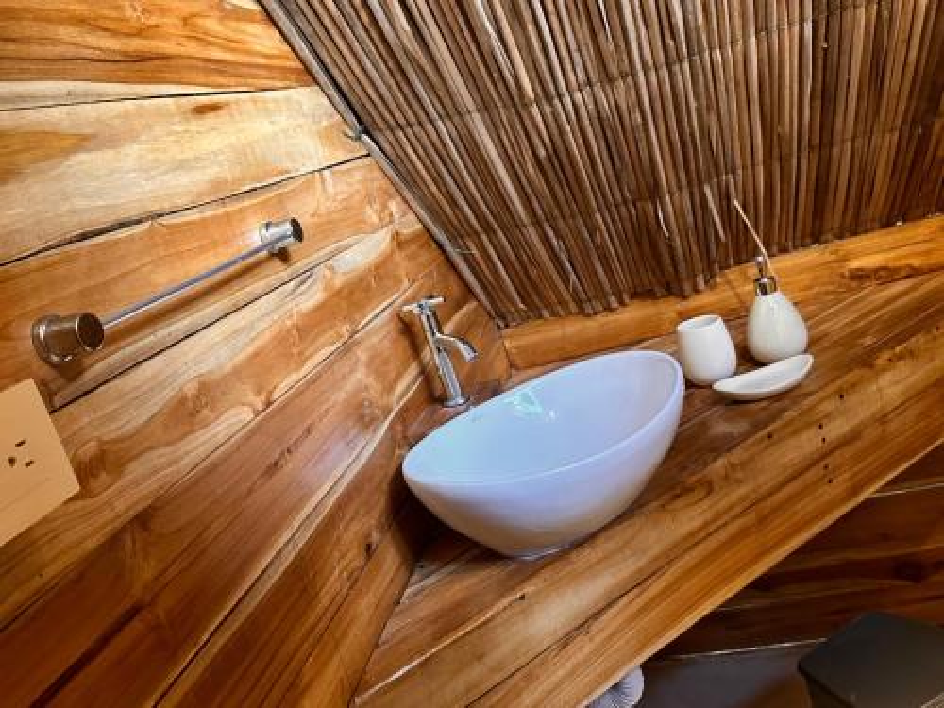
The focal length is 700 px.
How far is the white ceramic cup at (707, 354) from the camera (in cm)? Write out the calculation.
Endpoints: (707, 314), (707, 385)
Real size ≈ 13.8 cm
Size in pixels = 385 − 314 = 71 px
Distance from the camera = focal length × real size ÷ size in pixels = 700 × 13.8 ÷ 71 = 136.1 cm
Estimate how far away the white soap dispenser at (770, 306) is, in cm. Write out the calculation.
Endpoints: (757, 256), (786, 358)
Real size ≈ 20.7 cm
Size in pixels = √((786 − 757)² + (358 − 256)²) = 106 px
Distance from the camera = focal length × real size ÷ size in pixels = 700 × 20.7 ÷ 106 = 136.7 cm
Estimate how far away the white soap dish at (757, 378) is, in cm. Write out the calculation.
Endpoints: (713, 391), (814, 358)
Real size ≈ 19.4 cm
Size in pixels = √((814 − 713)² + (391 − 358)²) = 106 px
Distance from the camera = focal length × real size ÷ size in pixels = 700 × 19.4 ÷ 106 = 128.1 cm
